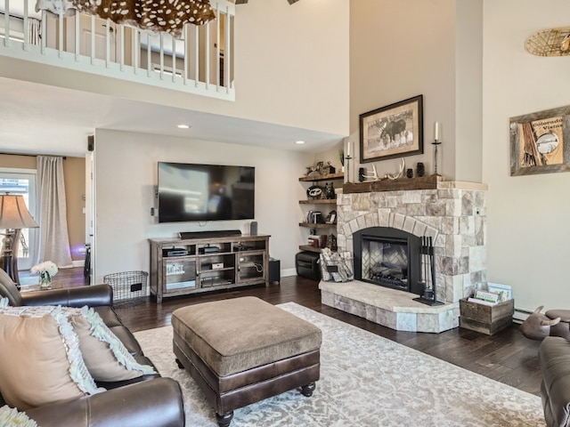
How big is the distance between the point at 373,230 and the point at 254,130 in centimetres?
206

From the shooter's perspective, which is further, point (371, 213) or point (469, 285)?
point (371, 213)

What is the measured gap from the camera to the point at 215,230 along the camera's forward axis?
5.29 metres

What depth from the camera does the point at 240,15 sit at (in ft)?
12.6

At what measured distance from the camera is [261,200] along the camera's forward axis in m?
5.77

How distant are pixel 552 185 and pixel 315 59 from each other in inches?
122

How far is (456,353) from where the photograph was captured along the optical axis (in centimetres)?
283

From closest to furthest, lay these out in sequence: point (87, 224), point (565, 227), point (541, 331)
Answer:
point (541, 331) → point (565, 227) → point (87, 224)

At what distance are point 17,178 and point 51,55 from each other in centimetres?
495

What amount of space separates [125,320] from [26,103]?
2.47 m

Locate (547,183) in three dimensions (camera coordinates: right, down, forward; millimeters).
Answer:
(2627, -299, 3330)

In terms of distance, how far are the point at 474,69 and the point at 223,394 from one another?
4.04 meters

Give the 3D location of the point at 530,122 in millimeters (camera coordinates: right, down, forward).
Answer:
(2539, -945, 3441)

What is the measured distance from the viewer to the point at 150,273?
478 centimetres

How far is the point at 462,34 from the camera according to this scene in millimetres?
3590

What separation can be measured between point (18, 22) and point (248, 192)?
161 inches

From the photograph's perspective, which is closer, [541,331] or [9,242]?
[541,331]

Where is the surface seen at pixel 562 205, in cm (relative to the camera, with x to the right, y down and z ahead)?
(269, -8, 323)

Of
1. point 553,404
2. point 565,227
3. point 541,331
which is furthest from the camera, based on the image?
point 565,227

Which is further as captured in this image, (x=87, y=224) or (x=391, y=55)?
(x=87, y=224)

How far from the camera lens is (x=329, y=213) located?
237 inches

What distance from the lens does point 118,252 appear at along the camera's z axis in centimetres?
457

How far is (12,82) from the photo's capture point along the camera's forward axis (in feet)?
9.09
